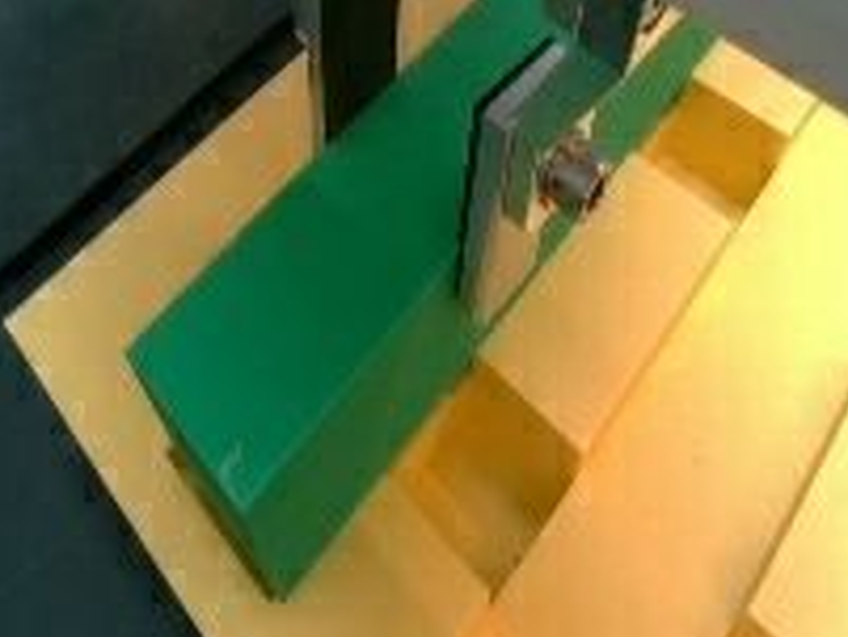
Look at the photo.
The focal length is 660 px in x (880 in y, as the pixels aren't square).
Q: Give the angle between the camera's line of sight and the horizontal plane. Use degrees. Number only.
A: 54
